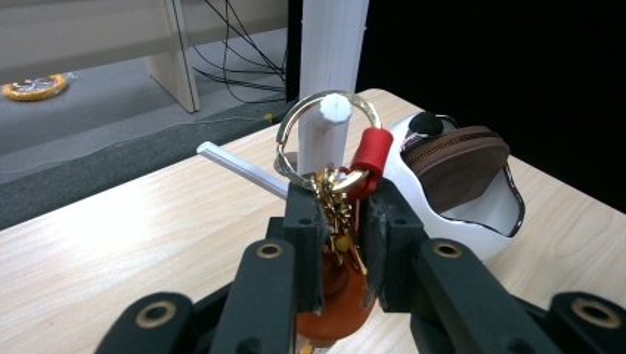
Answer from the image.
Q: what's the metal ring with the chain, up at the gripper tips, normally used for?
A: It's normally used for holding keys together or clipping them to something.
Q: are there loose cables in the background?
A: Yes, dark ones near the floor.
Q: Quick one: depth of the peg seen at column 334, row 108? I need it in feet.
A: 0.3 feet
Q: Distance of point column 36, row 93 from camera < 13 feet?
A: yes
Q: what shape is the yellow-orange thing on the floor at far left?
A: It's ring-shaped, like a round hoop.
Q: Pick the farther one: the keychain seen at column 335, row 211 or point column 61, row 123.
A: point column 61, row 123
Q: Which one is farther, camera-wise: point column 173, row 137 or point column 350, row 257?
A: point column 173, row 137
